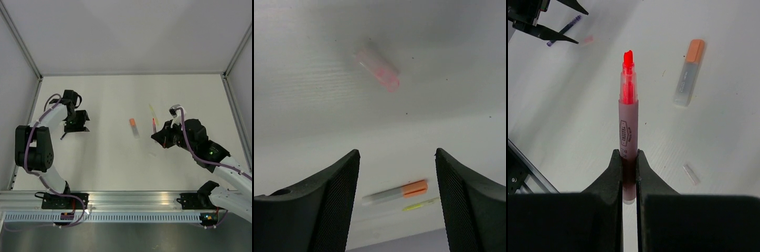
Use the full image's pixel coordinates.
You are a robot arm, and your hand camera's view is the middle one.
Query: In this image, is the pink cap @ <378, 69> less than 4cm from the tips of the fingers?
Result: nope
